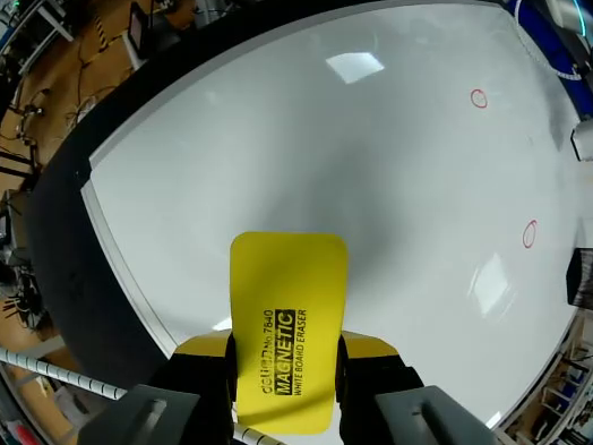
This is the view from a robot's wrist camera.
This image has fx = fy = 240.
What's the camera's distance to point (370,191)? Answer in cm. 16.4 centimeters
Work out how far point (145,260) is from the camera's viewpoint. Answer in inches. 6.1 inches
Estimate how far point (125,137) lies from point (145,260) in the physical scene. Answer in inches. 4.4 inches
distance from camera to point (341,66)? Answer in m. 0.170 meters
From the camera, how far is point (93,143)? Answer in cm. 16.0 centimeters
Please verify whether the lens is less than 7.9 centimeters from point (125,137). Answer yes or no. no
